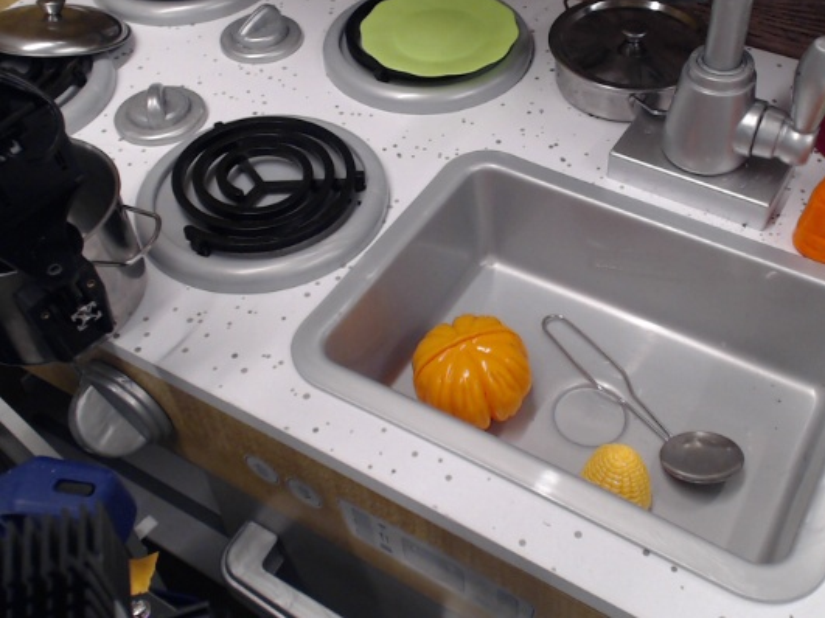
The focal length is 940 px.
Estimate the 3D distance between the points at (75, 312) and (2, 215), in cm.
4.4
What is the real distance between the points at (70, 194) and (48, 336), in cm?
5.5
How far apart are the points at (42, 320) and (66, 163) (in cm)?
6.0
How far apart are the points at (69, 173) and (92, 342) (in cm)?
7.6
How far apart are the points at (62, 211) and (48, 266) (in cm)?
2.6
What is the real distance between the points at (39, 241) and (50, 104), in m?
0.050
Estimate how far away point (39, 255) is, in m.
0.344
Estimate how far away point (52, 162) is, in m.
0.353
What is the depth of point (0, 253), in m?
0.344
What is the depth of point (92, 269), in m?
0.361
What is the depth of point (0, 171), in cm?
33.7
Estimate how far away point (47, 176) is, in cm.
35.4
